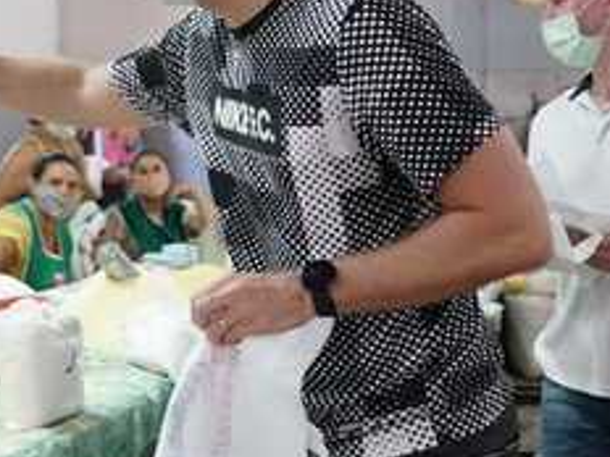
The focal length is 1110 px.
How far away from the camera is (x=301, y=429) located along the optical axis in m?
1.36

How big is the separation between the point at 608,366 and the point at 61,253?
2171 mm

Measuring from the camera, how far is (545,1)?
2477mm

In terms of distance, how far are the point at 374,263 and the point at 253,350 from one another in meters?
0.20

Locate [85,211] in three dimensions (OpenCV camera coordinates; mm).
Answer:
(-848, -64, 4226)

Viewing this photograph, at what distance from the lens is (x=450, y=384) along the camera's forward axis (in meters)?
1.41

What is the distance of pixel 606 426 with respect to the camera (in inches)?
91.9

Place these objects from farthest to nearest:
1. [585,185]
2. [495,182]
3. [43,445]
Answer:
[585,185]
[43,445]
[495,182]

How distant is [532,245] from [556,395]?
47.5 inches

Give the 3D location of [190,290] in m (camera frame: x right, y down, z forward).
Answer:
(-0.30, 0.16, 2.86)

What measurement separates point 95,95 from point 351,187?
0.65 m

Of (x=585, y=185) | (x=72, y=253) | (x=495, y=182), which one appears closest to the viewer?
(x=495, y=182)

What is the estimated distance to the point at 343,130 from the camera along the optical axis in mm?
1302

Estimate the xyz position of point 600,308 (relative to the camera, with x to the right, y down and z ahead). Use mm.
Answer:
(585, 156, 2321)

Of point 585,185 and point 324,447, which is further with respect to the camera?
point 585,185

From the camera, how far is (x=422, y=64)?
4.18 feet

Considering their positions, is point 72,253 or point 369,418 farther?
point 72,253

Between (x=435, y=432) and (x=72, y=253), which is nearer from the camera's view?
(x=435, y=432)

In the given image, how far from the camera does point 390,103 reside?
4.16 feet

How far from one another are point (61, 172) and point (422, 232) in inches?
109

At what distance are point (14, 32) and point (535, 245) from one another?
773 centimetres

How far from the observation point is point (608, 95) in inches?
93.9

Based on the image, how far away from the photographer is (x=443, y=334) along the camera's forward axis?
1.40 meters
